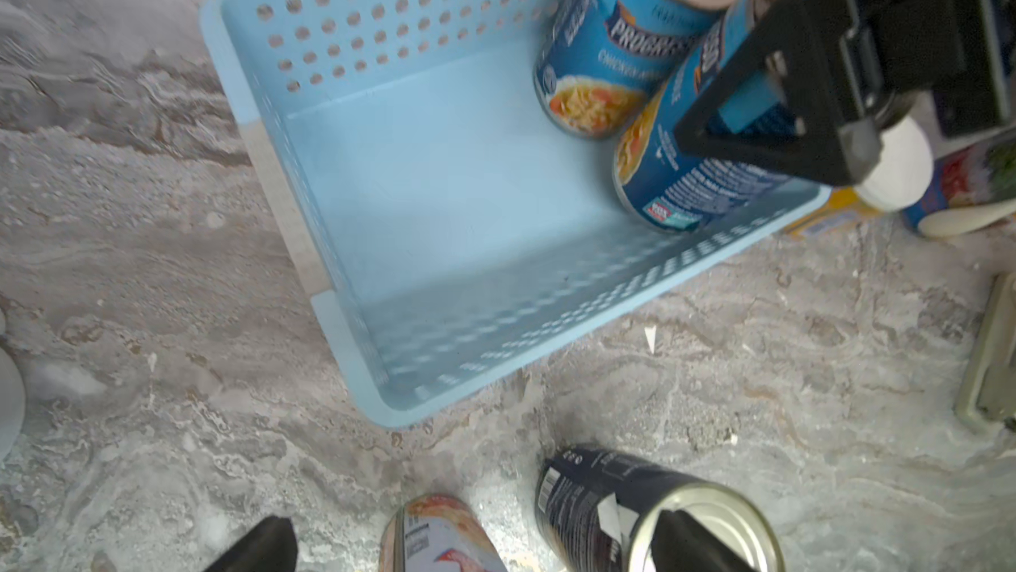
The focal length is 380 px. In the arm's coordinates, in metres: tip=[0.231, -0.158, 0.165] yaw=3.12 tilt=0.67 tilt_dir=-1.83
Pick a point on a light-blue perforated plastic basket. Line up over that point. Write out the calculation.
Light-blue perforated plastic basket: pixel (467, 246)
Spot straight below the gripper: (432, 436)
Error right in the picture ≈ 0.021 m
Error up in the picture ≈ 0.116 m
Picture right, in the arm's axes = (cos(yaw), sin(yaw)) = (cos(3.12), sin(3.12)) = (-1.000, 0.022)
Picture up, in the arm's axes = (-sin(yaw), cos(yaw)) = (-0.022, -1.000)
Move = error right × picture right + error up × picture up = 0.021 × (-1.000, 0.022) + 0.116 × (-0.022, -1.000) = (-0.024, -0.116) m
Target = tip + move = (0.231, -0.158) + (-0.024, -0.116) = (0.207, -0.274) m
Length of the move = √((-0.024)² + (-0.116)²) = 0.118 m
Lined up before the move (within 0.02 m)? 0.118 ≥ 0.02, so no
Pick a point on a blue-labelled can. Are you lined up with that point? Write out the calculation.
Blue-labelled can: pixel (637, 12)
Spot straight below the gripper: (432, 436)
Error right in the picture ≈ 0.093 m
Error up in the picture ≈ 0.205 m
Picture right, in the arm's axes = (cos(yaw), sin(yaw)) = (cos(3.12), sin(3.12)) = (-1.000, 0.022)
Picture up, in the arm's axes = (-sin(yaw), cos(yaw)) = (-0.022, -1.000)
Move = error right × picture right + error up × picture up = 0.093 × (-1.000, 0.022) + 0.205 × (-0.022, -1.000) = (-0.098, -0.203) m
Target = tip + move = (0.231, -0.158) + (-0.098, -0.203) = (0.133, -0.361) m
Length of the move = √((-0.098)² + (-0.203)²) = 0.225 m
Lined up (within 0.02 m)? 0.225 ≥ 0.02, so no
